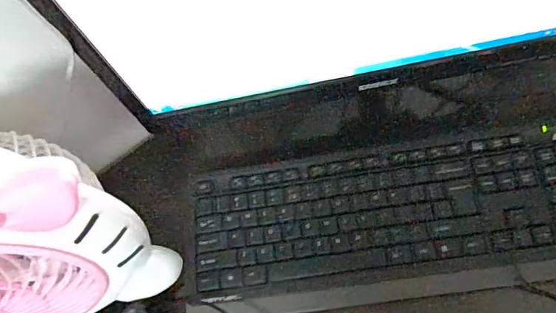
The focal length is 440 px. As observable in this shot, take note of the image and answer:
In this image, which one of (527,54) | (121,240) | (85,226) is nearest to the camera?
(85,226)

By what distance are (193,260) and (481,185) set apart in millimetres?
301

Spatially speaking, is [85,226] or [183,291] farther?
[183,291]

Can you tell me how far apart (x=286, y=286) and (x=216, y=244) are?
8.6 cm

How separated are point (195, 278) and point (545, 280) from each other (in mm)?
339

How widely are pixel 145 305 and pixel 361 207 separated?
230 mm

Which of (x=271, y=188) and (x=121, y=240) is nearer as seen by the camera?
(x=121, y=240)

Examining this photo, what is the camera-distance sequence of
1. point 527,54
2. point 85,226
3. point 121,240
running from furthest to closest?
1. point 527,54
2. point 121,240
3. point 85,226

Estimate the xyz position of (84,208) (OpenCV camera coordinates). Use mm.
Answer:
(-139, 38, 338)

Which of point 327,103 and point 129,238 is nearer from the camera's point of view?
point 129,238

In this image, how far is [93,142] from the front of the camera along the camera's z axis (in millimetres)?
511

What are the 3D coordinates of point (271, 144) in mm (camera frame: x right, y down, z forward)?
(-6, -12, 481)

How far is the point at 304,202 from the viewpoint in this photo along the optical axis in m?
0.460

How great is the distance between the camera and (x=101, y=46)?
36.7 cm

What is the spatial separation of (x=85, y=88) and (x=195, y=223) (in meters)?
0.185

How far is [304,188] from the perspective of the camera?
464 mm

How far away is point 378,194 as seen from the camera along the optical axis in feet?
1.445

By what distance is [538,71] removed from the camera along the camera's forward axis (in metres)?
0.422

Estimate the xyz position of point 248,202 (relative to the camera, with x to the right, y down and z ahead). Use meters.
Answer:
(-0.030, 0.049, 0.471)

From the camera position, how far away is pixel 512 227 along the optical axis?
408 millimetres

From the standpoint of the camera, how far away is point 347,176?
453mm

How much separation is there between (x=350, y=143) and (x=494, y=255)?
18.0 centimetres

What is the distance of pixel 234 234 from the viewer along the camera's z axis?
1.519 ft
